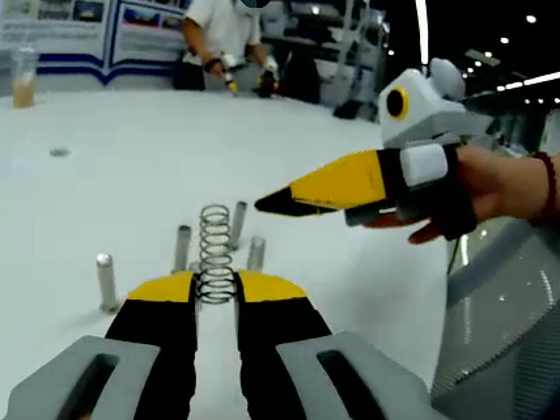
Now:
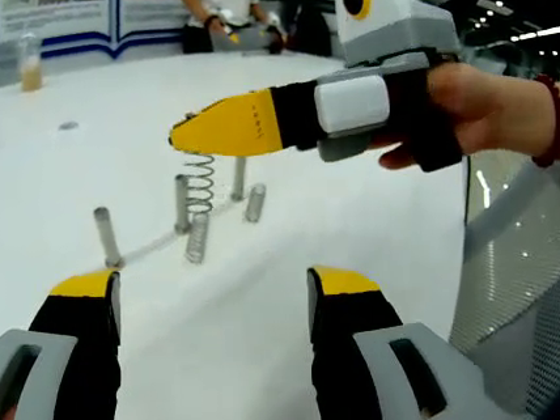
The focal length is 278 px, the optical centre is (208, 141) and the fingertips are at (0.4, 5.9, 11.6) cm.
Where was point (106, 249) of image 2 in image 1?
[104, 294]
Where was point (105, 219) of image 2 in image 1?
[107, 267]
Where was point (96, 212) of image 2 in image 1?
[99, 261]
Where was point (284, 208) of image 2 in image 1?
[283, 261]
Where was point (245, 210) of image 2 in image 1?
[246, 261]
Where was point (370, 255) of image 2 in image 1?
[361, 308]
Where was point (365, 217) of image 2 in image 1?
[357, 272]
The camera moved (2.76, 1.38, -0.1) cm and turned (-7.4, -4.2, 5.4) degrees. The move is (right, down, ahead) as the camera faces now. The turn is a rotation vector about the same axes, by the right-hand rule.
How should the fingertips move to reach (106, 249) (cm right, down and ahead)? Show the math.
In image 1: (104, 294)
Lens distortion: large, but it mostly cancels out here
Corrected for the turn = (104, 294) rotated by (7.4, 4.2, -5.4) degrees = (144, 255)
Parallax in x = 144 - 106 = 38 px
Pixels from centre = 144 - 208 = -64 px
Depth = (focal length * move right - pixels from centre * move ahead) / parallax = (278 * 2.76 - (-64) * (-0.1)) / 38 = (767.28 - 6.4) / 38 = 760.88 / 38 = 20.0 cm
Right of the camera ~ -8.2 cm
Down from the camera ~ 8.7 cm
Offset = (right, down, depth) - fingertips = (-8.2, 8.7, 20.0) - (0.4, 5.9, 11.6) = (-8.6, 2.8, 8.4) cm
Is that point where the fingertips would close? no
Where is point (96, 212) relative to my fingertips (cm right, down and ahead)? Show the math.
In image 1: (99, 261)
Lens distortion: large, but it mostly cancels out here
Corrected for the turn = (99, 261) rotated by (7.4, 4.2, -5.4) degrees = (136, 226)
Parallax in x = 136 - 96 = 40 px
Pixels from centre = 136 - 208 = -72 px
Depth = (focal length * move right - pixels from centre * move ahead) / parallax = (278 * 2.76 - (-72) * (-0.1)) / 40 = (767.28 - 7.2) / 40 = 760.08 / 40 = 19.0 cm
Right of the camera ~ -8.4 cm
Down from the camera ~ 5.3 cm
Offset = (right, down, depth) - fingertips = (-8.4, 5.3, 19.0) - (0.4, 5.9, 11.6) = (-8.8, -0.6, 7.4) cm
Is that point where the fingertips would close? no
